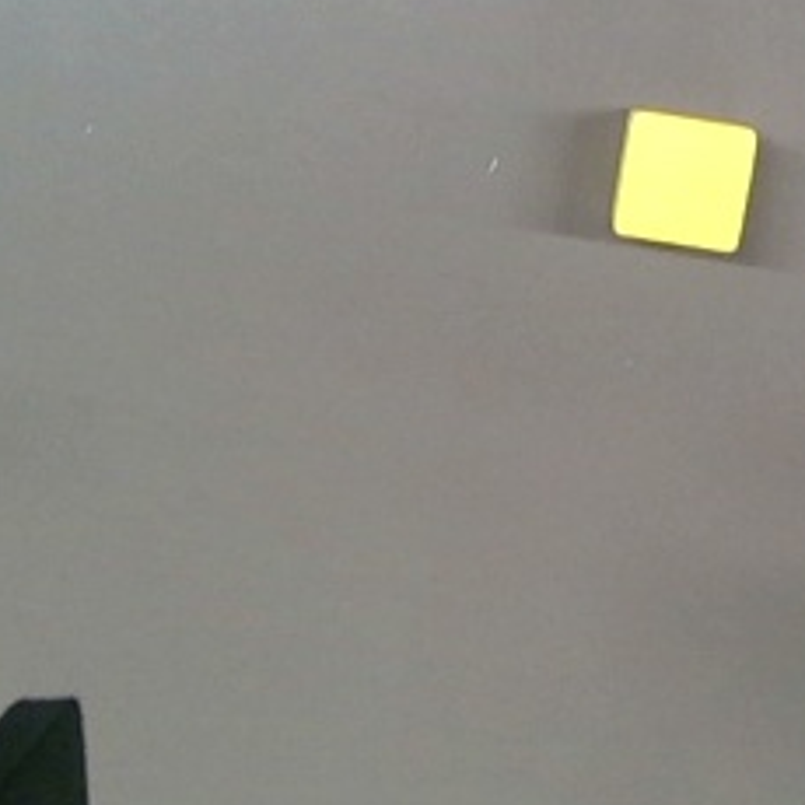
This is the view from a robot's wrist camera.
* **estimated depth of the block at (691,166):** 53 centimetres
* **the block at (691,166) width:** 5 centimetres
